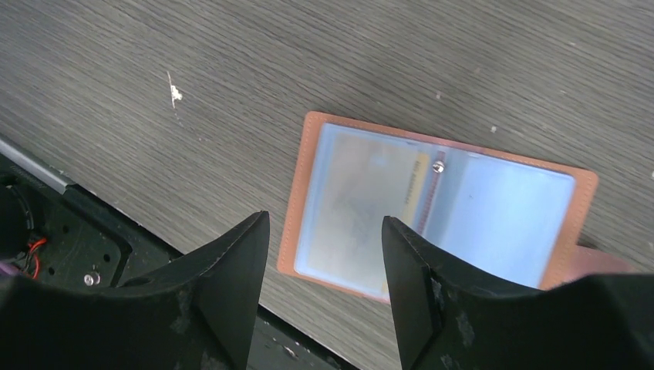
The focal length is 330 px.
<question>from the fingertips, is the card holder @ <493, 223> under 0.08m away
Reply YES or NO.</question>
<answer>NO.</answer>
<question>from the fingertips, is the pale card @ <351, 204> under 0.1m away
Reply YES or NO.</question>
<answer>YES.</answer>
